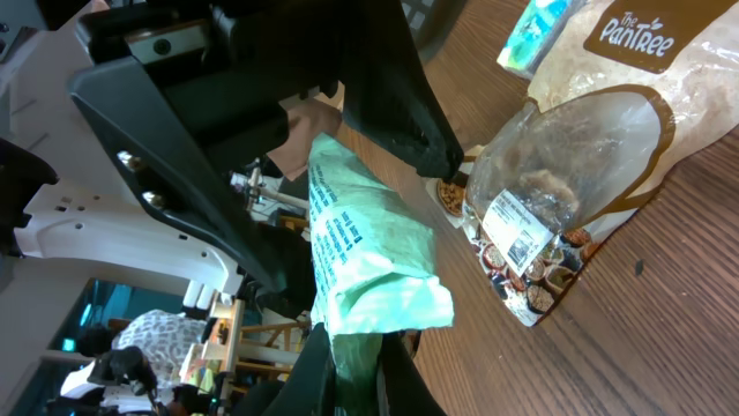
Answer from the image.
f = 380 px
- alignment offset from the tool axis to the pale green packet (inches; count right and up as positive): (0.1, 1.3)
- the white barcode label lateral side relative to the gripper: right
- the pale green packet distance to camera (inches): 2.5
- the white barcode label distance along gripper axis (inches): 5.9
